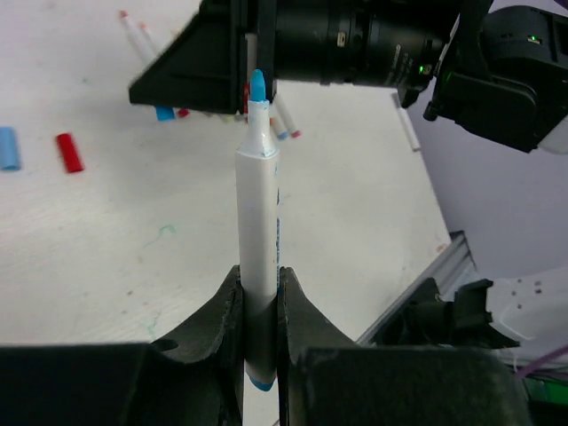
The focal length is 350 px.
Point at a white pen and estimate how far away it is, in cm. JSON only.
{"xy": [257, 155], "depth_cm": 8.8}
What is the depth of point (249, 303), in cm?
10.8
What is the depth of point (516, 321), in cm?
39.5
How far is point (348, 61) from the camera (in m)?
0.22
